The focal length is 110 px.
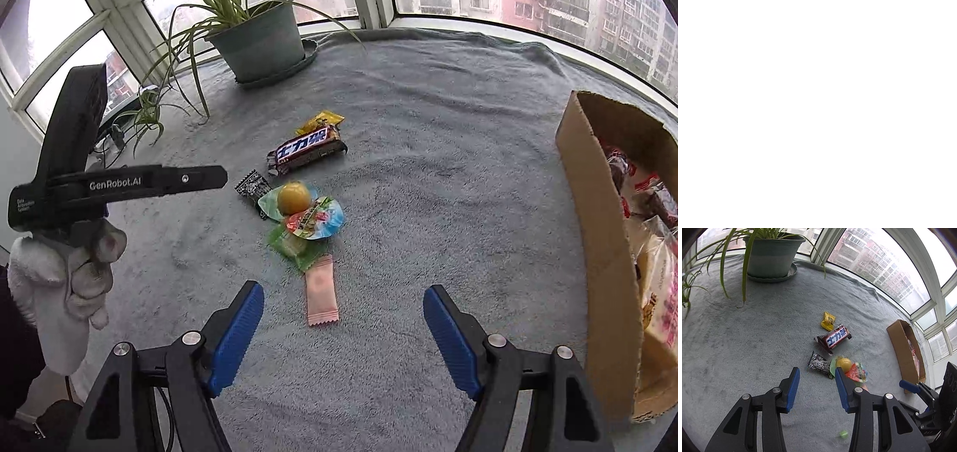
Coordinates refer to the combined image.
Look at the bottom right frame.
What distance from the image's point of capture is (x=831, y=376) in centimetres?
17.1

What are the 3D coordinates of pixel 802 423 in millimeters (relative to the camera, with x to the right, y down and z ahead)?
(-21, 118, 122)

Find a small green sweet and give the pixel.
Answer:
[843, 434]

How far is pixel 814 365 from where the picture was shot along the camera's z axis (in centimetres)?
16.2

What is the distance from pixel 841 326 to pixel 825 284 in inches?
6.73

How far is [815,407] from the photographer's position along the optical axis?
0.14 meters

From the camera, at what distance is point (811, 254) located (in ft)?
1.00

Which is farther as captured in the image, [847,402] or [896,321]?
[896,321]

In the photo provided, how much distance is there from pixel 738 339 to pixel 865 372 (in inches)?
9.07

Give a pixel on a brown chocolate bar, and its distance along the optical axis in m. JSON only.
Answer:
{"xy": [834, 338], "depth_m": 0.185}

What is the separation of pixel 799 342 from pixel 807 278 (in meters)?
0.21

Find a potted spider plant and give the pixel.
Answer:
(771, 253)

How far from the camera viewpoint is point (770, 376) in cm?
13.6

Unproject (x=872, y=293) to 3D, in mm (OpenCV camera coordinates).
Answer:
(263, -232, 413)

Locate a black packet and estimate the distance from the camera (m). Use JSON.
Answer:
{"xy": [819, 364], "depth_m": 0.164}

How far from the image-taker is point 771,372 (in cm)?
14.0

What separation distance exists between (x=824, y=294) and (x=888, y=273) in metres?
0.43

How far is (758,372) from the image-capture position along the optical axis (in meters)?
0.13

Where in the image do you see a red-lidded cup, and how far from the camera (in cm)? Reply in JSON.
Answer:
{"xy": [857, 374], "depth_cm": 17.5}

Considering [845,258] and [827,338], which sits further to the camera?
[845,258]

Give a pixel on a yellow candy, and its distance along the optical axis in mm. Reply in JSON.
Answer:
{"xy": [827, 319], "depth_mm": 212}

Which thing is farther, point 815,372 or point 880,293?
point 880,293

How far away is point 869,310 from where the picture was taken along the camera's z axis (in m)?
0.33
